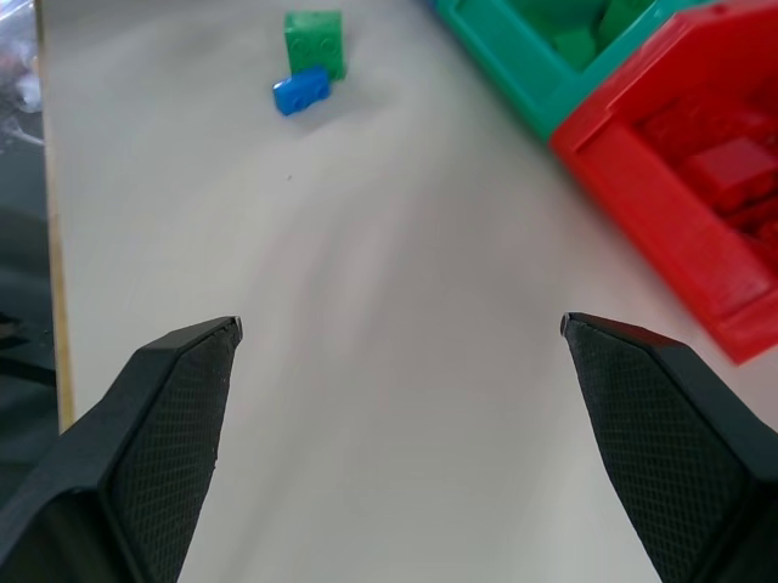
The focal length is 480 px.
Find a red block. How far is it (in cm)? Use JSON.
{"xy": [725, 278], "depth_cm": 18.1}
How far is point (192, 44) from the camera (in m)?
0.294
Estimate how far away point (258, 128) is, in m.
0.260
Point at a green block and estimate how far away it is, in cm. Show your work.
Location: (314, 33)
Endpoints: (287, 48), (343, 43)
Apparent size = sqrt((343 - 287)^2 + (48 - 43)^2) = 56 px
Actual size: about 3.1 cm
Distance = focal length * actual size / apparent size = 480 * 3.1 / 56 = 26.6 cm
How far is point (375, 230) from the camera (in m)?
0.233
